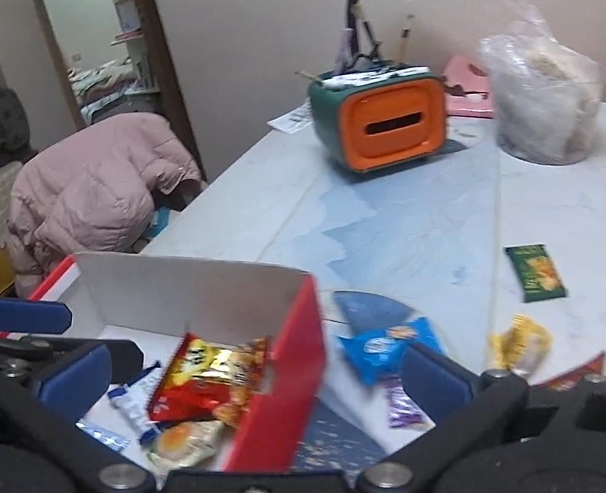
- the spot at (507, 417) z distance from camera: 76 millimetres
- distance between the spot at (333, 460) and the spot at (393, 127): 486 millimetres
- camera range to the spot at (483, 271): 482 millimetres
